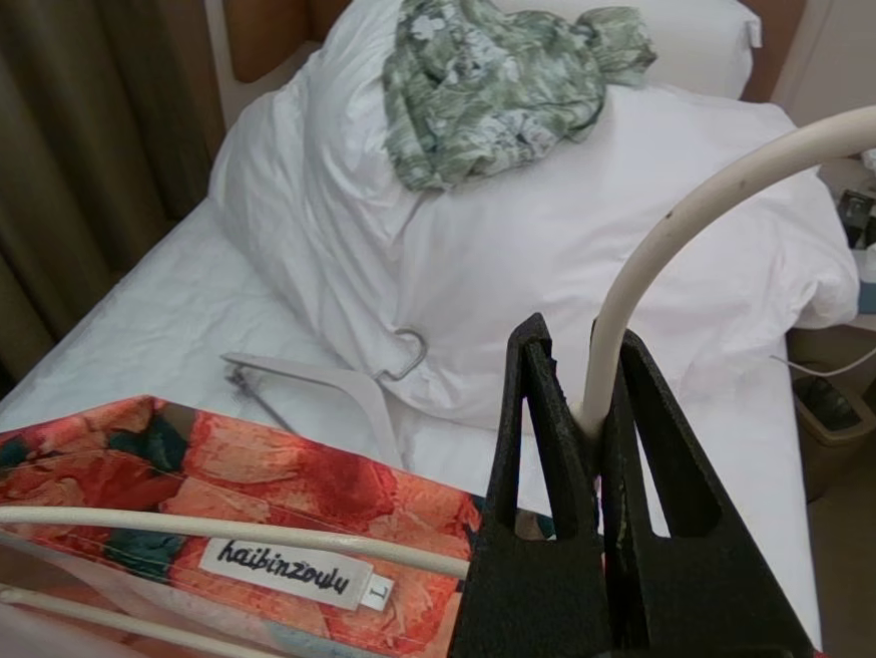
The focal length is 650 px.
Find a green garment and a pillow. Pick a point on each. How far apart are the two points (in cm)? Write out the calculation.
Green garment: pixel (498, 76), depth ≈ 89.4 cm
Pillow: pixel (708, 36), depth ≈ 121.7 cm
Offset across the image ≈ 43.8 cm
Depth offset = 121.7 - 89.4 = 32.3 cm
Total distance = √(offset across the image² + depth offset²) = √(43.8² + 32.3²) = 54.4 cm
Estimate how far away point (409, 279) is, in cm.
94.0
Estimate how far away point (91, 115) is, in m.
1.568
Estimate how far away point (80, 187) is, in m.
1.638
